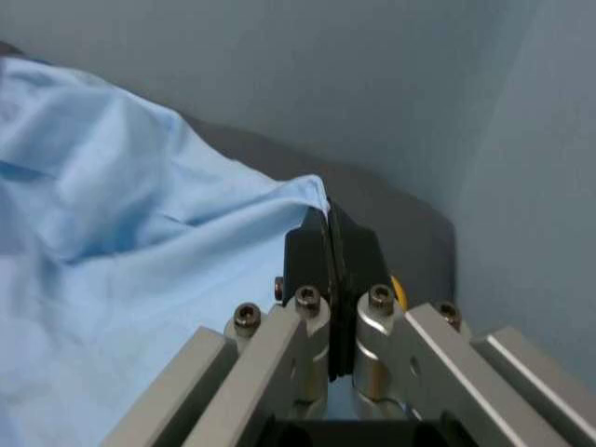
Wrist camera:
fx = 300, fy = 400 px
Q: Pixel (329, 227) closer than 270 millimetres to the lens? (Y/N)
A: Y
Q: Measure how far pixel (500, 192) and pixel (329, 227) are from each other.
A: 326 millimetres
Q: What's the z-distance of pixel (278, 169) from the camera?
A: 545 millimetres
Q: If I'm looking through this camera, how far away is pixel (88, 64)?
A: 694 millimetres
